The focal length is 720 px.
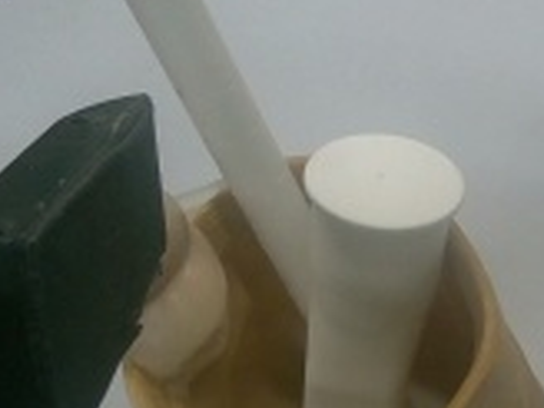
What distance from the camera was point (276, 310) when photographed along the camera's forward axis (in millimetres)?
175

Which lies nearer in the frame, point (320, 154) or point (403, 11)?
point (320, 154)

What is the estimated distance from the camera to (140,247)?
0.093 m

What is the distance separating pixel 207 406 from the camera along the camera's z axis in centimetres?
15.3

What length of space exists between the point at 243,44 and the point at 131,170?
0.257 m

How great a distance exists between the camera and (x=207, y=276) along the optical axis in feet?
0.466

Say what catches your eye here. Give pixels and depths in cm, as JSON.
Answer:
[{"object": "slim white pen", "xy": [184, 58], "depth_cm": 13.4}, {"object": "thick white marker", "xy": [383, 276], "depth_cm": 11.8}]

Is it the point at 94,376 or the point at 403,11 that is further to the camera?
the point at 403,11

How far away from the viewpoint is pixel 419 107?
26.3cm

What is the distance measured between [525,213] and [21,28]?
1.095ft

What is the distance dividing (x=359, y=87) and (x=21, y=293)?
22.8 cm

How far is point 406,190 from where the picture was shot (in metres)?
0.117

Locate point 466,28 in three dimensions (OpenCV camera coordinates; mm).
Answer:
(79, -72, 282)

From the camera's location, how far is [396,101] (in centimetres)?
27.1

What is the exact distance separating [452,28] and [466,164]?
76mm

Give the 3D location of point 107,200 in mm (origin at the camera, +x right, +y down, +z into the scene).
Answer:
(-18, -1, 84)

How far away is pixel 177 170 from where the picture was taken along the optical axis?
296 millimetres

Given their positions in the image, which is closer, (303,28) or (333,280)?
(333,280)
